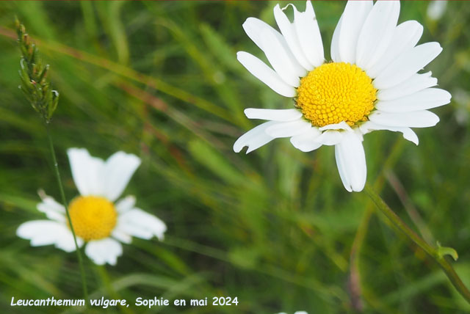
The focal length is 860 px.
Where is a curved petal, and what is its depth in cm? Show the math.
Position in the image: (416, 101)
Edge pixels: (376, 108), (450, 95)
Size in pixels = sqrt((450 - 376)^2 + (108 - 95)^2) = 75 px
Physical size: about 1.6 cm
Depth = focal length * physical size / size in pixels = 860 * 1.6 / 75 = 18.3 cm
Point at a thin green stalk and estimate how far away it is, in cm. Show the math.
Position in the image: (66, 211)
Edge pixels: (45, 122), (87, 304)
Size in pixels = sqrt((87 - 45)^2 + (304 - 122)^2) = 187 px
Physical size: about 4.3 cm
Depth = focal length * physical size / size in pixels = 860 * 4.3 / 187 = 19.8 cm
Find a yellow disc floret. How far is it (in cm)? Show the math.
Position in the image: (335, 95)
Edge pixels: (297, 98), (376, 91)
Size in pixels = sqrt((376 - 297)^2 + (98 - 91)^2) = 79 px
Physical size: about 1.7 cm
Depth = focal length * physical size / size in pixels = 860 * 1.7 / 79 = 18.5 cm
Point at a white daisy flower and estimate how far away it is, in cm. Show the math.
Position in the image: (95, 210)
Edge pixels: (31, 241), (139, 163)
Size in pixels = sqrt((139 - 31)^2 + (241 - 163)^2) = 133 px
Physical size: about 3.6 cm
Depth = focal length * physical size / size in pixels = 860 * 3.6 / 133 = 23.3 cm
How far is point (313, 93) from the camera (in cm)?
19.0
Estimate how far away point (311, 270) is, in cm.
27.3
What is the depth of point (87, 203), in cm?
23.7
